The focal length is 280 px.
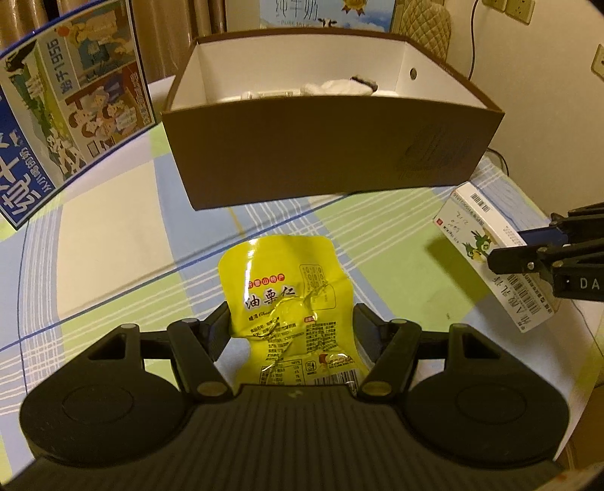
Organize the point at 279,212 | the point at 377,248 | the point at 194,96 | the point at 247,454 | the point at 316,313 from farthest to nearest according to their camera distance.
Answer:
1. the point at 194,96
2. the point at 279,212
3. the point at 377,248
4. the point at 316,313
5. the point at 247,454

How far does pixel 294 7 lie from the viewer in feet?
1.345

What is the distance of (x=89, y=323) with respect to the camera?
204 mm

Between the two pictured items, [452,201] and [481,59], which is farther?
[481,59]

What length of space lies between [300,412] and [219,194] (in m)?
0.242

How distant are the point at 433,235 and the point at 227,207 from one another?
21.7cm

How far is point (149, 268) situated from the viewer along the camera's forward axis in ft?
0.791

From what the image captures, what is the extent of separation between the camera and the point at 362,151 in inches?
9.87

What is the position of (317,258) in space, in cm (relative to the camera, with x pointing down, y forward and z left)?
(1.0, 15.7, -1.2)

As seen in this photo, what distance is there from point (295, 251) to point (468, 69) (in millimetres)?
937

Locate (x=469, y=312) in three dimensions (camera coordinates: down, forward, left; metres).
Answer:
(0.068, 0.221, -0.162)

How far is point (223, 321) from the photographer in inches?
4.93

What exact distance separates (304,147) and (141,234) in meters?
0.185

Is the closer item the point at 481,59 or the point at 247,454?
the point at 247,454

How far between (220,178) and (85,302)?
18.4 cm

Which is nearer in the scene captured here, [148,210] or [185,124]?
[185,124]

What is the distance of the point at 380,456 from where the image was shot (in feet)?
0.128

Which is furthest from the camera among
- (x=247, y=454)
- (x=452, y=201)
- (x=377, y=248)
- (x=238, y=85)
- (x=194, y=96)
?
(x=238, y=85)

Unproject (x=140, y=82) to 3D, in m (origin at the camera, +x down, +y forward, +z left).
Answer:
(-0.218, 0.304, 0.215)

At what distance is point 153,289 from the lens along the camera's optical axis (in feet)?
0.753

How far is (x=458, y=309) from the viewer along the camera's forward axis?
223mm

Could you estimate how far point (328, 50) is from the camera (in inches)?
14.48
